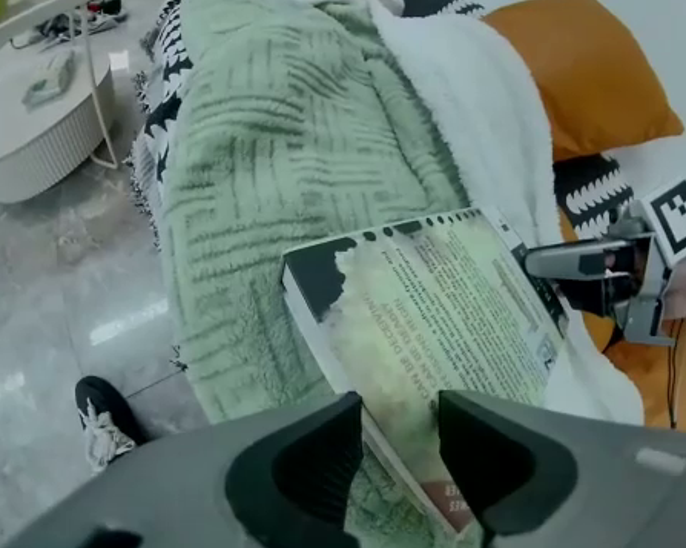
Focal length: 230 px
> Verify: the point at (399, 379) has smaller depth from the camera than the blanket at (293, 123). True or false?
true
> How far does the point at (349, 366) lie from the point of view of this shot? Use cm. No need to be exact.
around 10 cm
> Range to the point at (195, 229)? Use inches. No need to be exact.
around 7 in
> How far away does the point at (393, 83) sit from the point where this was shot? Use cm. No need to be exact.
around 28 cm
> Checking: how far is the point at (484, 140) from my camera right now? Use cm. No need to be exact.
around 24 cm
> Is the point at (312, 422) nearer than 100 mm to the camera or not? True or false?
true
